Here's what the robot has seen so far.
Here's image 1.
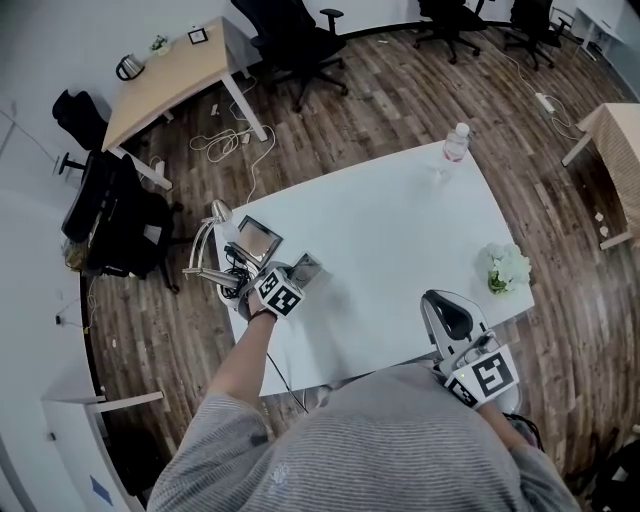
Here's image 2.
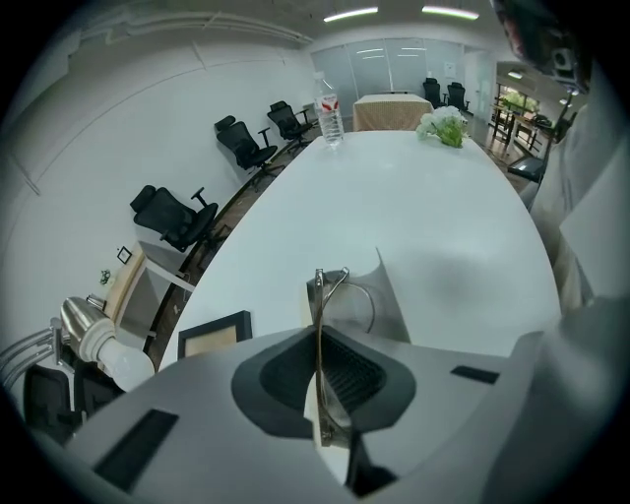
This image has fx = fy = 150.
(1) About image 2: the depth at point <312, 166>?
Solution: About 0.372 m.
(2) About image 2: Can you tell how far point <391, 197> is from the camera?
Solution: About 0.232 m.
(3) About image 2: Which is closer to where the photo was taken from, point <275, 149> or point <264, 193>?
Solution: Point <264, 193>.
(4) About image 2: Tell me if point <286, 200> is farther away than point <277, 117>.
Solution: No.
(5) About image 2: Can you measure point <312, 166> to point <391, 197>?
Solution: About 0.242 m.
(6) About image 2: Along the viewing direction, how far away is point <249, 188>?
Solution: About 2.348 m.
